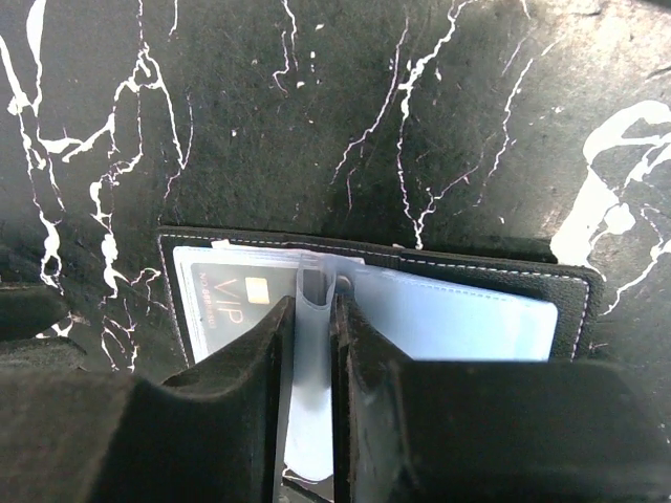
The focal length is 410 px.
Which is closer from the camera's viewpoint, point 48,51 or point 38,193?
point 48,51

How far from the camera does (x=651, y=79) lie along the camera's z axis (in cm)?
10.0

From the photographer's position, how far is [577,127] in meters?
0.109

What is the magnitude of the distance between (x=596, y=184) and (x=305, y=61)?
0.090 meters

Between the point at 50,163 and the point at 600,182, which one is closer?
the point at 600,182

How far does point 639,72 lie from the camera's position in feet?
0.327

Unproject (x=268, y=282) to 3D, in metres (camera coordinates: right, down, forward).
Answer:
(-0.025, 0.010, 0.156)

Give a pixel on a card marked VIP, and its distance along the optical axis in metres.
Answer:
(236, 304), 0.165 metres

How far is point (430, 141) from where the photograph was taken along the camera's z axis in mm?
122

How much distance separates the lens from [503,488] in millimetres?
29

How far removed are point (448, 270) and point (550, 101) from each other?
5.7 cm

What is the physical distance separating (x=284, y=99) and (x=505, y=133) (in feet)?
0.219

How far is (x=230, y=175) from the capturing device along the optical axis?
147mm

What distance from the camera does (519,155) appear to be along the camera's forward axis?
0.116m

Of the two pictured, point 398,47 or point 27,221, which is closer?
point 398,47

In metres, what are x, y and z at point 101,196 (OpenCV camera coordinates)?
(-0.097, -0.024, 0.170)

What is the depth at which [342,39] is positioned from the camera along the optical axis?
0.117m

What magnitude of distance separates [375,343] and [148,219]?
11.7cm

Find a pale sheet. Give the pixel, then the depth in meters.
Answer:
[312,419], 0.165 meters
